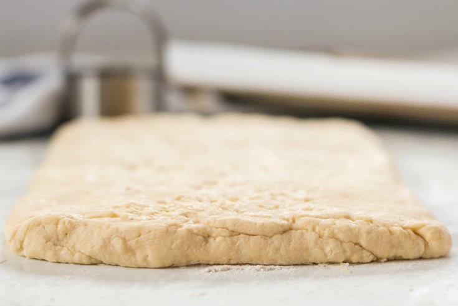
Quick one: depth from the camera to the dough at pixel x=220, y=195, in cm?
46.1 centimeters or so.
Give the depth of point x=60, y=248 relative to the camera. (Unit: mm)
It's about 413 millimeters away.
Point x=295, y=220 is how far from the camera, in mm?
421 millimeters or so.
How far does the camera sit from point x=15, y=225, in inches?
Approximately 16.6 inches.
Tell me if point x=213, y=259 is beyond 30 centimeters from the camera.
Yes.
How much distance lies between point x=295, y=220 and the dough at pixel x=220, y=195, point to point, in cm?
Somewhere around 5.2 centimeters.
